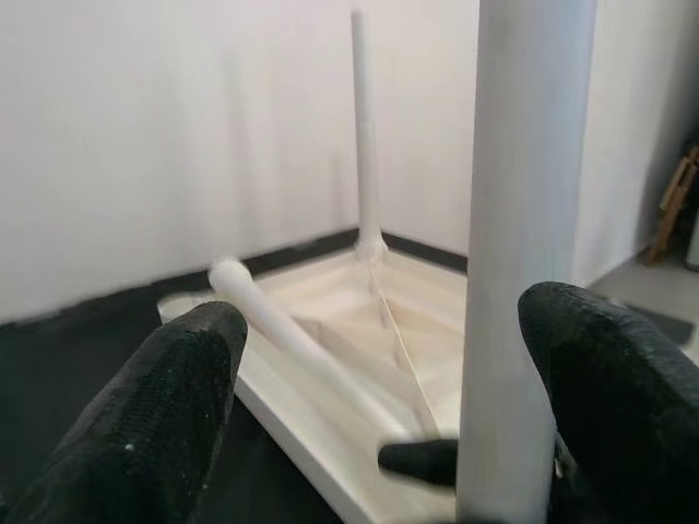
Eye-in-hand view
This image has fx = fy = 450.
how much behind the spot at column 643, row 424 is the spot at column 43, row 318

Roughly 51.8 cm

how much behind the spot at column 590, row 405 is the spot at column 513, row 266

Roughly 7.1 cm

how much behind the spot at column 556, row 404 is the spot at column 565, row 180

Roughly 5.6 cm

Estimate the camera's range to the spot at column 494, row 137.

Roughly 14.1 cm

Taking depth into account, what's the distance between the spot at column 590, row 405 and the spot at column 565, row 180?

Roughly 8.7 cm

